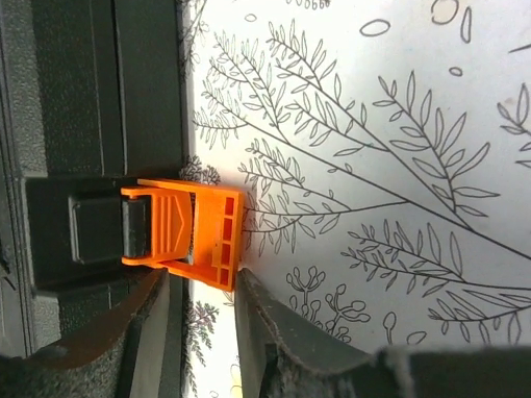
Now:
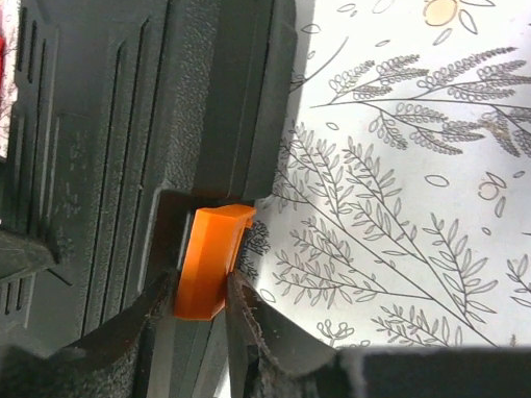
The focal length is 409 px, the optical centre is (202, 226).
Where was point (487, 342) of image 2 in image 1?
[496, 246]
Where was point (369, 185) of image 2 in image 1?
[301, 73]
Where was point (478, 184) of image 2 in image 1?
[428, 7]
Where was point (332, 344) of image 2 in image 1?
[307, 299]
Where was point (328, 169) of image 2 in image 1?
[257, 73]
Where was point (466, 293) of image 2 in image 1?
[450, 177]
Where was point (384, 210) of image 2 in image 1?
[324, 98]
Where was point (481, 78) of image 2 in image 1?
out of view
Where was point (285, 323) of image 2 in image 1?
on the gripper
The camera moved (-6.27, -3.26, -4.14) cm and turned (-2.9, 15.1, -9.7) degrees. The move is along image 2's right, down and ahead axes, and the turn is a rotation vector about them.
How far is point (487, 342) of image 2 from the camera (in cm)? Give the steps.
In image 1: (496, 246)
Lens distortion: small
Without the rotation = (496, 246) rotated by (2.9, -15.1, 9.7) degrees = (351, 258)
Shift in x = 351 − 487 = -136 px
Pixels from centre = 351 − 202 = 149 px
Depth = (focal length × move right − pixels from centre × move ahead) ÷ shift = (409 × (-6.27) − 149 × (-4.14)) ÷ (-136) = (-2564.43 − (-616.86)) ÷ (-136) = -1947.57 ÷ (-136) = 14.3 cm
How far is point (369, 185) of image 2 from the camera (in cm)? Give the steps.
In image 1: (301, 73)
Lens distortion: small
Without the rotation = (301, 73) rotated by (2.9, -15.1, 9.7) degrees = (218, 65)
Shift in x = 218 − 369 = -151 px
Pixels from centre = 218 − 202 = 16 px
Depth = (focal length × move right − pixels from centre × move ahead) ÷ shift = (409 × (-6.27) − 16 × (-4.14)) ÷ (-151) = (-2564.43 − (-66.24)) ÷ (-151) = -2498.19 ÷ (-151) = 16.5 cm
